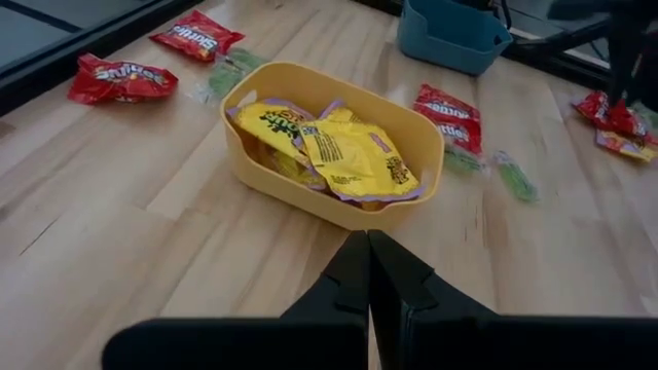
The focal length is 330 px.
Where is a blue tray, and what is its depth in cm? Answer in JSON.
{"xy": [437, 40], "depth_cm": 45.0}
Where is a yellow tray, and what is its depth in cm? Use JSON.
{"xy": [289, 81], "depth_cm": 28.1}
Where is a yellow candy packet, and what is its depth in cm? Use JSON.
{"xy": [351, 148], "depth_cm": 23.4}
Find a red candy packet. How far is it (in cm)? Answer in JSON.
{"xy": [124, 81], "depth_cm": 27.5}
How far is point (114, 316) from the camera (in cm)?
17.6
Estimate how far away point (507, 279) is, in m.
0.258
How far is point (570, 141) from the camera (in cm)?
43.2
